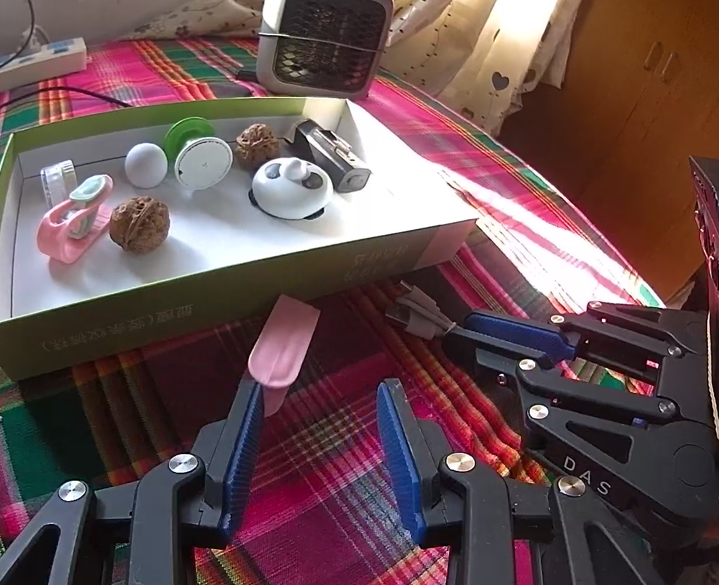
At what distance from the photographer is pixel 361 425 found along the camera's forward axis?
14.4 centimetres

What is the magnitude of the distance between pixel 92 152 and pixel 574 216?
0.453 m

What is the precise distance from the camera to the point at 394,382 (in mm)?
115

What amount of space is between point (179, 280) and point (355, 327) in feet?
0.281

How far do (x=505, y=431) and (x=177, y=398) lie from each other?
14.5cm

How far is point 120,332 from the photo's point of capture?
115 mm

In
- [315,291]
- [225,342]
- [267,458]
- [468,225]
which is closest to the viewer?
[267,458]

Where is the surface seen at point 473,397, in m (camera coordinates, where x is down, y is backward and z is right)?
(0.050, -0.171, 0.055)

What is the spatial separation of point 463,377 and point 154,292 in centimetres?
14.1

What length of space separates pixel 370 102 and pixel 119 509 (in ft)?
1.388

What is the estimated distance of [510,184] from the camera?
1.184 feet

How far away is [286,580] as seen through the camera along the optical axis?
3.81 inches

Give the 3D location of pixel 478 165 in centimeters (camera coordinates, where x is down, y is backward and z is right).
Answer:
(-13.0, -36.4, 12.5)

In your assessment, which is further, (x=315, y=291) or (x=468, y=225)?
(x=468, y=225)

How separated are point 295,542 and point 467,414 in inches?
3.72

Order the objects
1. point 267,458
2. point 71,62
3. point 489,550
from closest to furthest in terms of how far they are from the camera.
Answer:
point 489,550
point 267,458
point 71,62

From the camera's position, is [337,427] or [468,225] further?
[468,225]

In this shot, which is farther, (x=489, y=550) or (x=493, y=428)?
(x=493, y=428)

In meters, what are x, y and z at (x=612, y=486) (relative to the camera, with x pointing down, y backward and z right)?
(0.056, -0.082, 0.076)

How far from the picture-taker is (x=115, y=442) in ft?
0.344

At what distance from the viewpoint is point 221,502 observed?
0.219 ft

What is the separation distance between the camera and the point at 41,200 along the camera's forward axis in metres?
0.152

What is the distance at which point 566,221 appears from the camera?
0.357 meters
